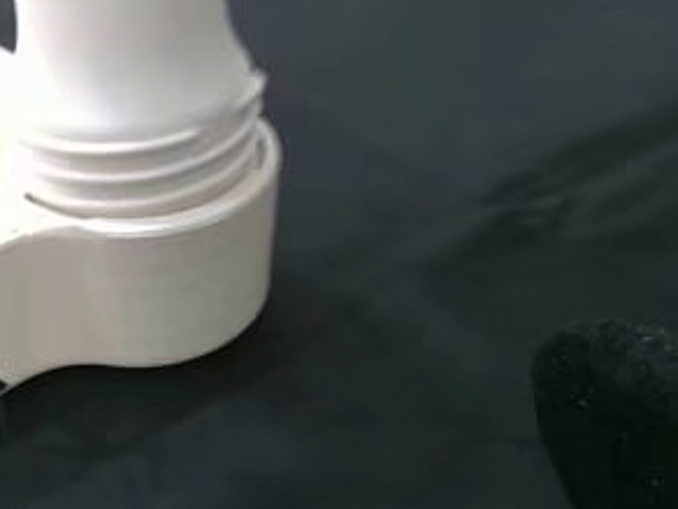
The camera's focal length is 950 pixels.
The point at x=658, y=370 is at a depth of 86 mm.
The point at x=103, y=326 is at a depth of 190 mm.
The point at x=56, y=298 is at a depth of 183 mm.
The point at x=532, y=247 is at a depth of 250 mm.
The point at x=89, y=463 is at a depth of 177 mm.
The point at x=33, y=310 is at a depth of 183 mm.
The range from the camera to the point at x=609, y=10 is 385 mm.
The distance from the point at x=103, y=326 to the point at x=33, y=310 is 15 mm.
